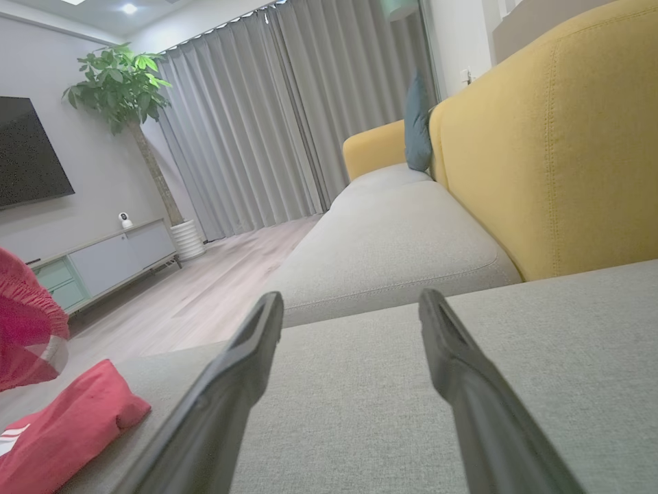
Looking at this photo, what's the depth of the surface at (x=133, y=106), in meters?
3.178 meters
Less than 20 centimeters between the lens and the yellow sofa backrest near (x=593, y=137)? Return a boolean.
false
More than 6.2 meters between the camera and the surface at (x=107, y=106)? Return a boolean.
false
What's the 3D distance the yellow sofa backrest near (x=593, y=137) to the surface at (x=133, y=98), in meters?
3.592 meters
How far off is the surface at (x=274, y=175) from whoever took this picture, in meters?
3.866 meters
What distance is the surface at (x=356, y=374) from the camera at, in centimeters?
31.4 centimeters
